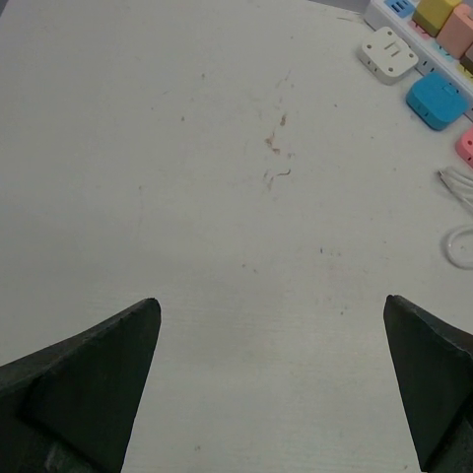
If the gripper's lateral error is its position minus the white plug's, with rightward positive in the camera view, is that error positive or negative?
Negative
Suppose the white plug is slid to the left in the camera's view while the gripper stays still. Relative to the gripper, is the white plug moving away from it or toward it?
Toward it
